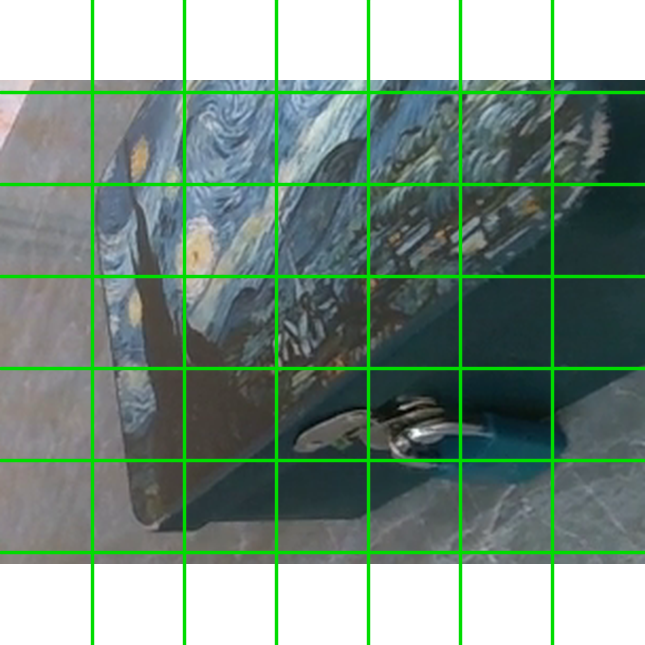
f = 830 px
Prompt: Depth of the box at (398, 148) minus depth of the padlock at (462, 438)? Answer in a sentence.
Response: That's about -4.2 cm.

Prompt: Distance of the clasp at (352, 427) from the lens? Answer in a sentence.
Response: The depth is 18.4 cm.

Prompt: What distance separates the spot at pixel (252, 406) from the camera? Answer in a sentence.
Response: The camera is 19.2 cm from the spot at pixel (252, 406).

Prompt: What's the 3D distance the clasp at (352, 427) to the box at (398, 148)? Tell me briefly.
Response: Best guess: 6.1 cm.

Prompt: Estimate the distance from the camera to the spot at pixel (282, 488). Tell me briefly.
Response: 22.1 cm or so.

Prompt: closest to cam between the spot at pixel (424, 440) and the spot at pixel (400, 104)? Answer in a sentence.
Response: It looks like the spot at pixel (400, 104) is nearer.

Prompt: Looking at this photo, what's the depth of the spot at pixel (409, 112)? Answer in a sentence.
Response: The spot at pixel (409, 112) sits about 15.9 cm away.

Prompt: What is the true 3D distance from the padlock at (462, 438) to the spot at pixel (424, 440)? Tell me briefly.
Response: 1.2 cm

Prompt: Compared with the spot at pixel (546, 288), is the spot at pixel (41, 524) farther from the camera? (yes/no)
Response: Yes.

